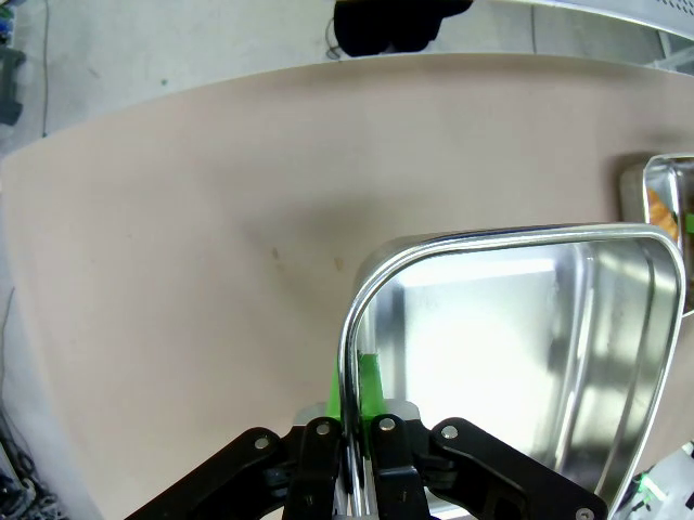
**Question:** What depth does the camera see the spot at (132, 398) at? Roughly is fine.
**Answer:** 36 cm

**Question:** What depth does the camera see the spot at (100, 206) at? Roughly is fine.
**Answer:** 34 cm

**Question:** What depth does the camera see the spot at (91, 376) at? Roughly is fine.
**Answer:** 35 cm

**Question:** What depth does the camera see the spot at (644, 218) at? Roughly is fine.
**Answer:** 33 cm

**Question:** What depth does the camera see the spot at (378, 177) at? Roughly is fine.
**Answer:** 35 cm

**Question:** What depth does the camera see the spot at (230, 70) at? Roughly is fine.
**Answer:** 117 cm

